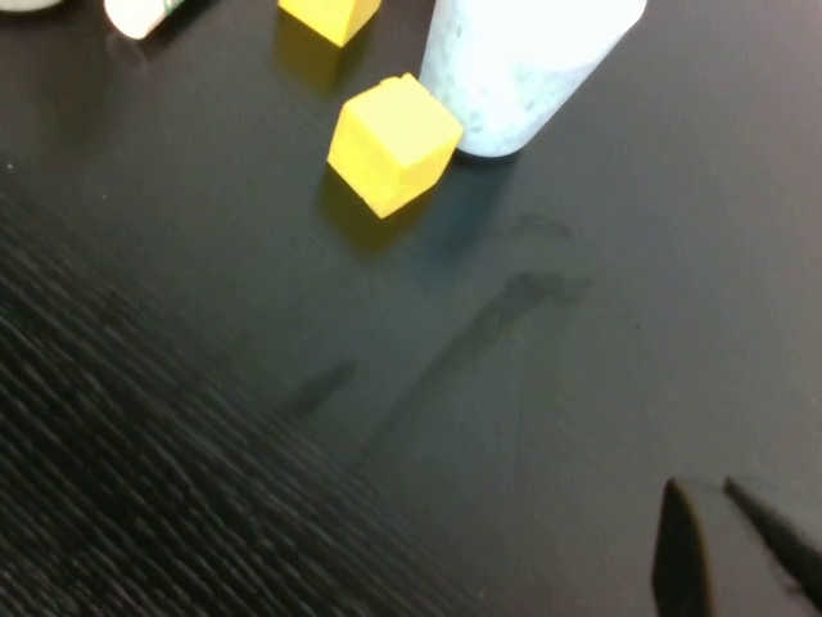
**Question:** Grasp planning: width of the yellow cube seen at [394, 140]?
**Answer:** About 4.9 centimetres.

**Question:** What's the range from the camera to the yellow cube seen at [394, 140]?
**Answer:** About 30.5 centimetres.

